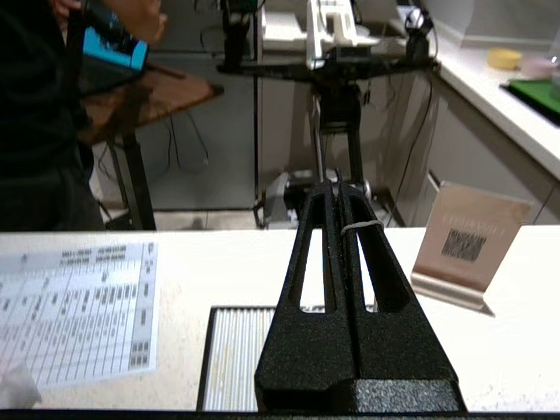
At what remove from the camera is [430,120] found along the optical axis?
1.451m

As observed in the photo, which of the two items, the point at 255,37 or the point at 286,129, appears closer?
the point at 255,37

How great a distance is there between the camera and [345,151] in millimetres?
1801

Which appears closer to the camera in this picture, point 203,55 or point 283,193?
point 203,55

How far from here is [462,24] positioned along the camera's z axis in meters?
1.487

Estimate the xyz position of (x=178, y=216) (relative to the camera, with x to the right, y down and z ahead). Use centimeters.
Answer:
(-49.9, 3.4, 191.9)

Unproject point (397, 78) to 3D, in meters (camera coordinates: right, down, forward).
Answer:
(0.513, -0.572, 1.623)

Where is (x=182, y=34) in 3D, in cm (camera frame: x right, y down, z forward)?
(-33.5, -60.5, 133.3)

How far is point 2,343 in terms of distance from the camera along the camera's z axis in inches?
16.53

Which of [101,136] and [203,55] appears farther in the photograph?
[203,55]

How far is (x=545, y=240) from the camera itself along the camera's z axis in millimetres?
586

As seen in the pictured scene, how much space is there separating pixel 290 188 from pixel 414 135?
57.8cm

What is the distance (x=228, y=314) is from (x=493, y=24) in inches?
64.79

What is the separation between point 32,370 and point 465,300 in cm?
50.9

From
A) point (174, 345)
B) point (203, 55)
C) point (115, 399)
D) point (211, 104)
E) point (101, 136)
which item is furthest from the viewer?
point (211, 104)

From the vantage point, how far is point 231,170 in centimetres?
184.6

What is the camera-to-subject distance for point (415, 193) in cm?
162.8

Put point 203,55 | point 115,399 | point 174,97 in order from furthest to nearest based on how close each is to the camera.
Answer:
point 203,55 → point 174,97 → point 115,399

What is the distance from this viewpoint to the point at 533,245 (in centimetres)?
57.8

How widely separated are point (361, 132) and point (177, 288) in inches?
58.04

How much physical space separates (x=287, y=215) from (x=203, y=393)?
1292 millimetres

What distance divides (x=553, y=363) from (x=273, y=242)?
0.385 metres

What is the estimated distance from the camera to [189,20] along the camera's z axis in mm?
1310
